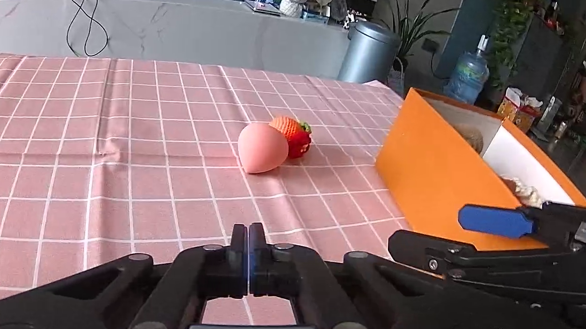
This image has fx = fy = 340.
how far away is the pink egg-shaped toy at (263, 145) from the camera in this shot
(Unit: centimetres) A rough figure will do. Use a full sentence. The z-distance from the camera to the pink egg-shaped toy at (263, 145) is 34 centimetres.
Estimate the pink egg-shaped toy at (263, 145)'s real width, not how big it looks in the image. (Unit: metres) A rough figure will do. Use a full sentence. For the pink egg-shaped toy at (263, 145), the width is 0.05 metres.
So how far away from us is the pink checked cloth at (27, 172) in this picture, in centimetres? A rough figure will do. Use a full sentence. The estimated depth of the pink checked cloth at (27, 172) from the camera is 28 centimetres.
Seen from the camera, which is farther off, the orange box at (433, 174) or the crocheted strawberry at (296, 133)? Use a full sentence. Of the orange box at (433, 174) and the crocheted strawberry at (296, 133), the more distant from the viewpoint is the crocheted strawberry.
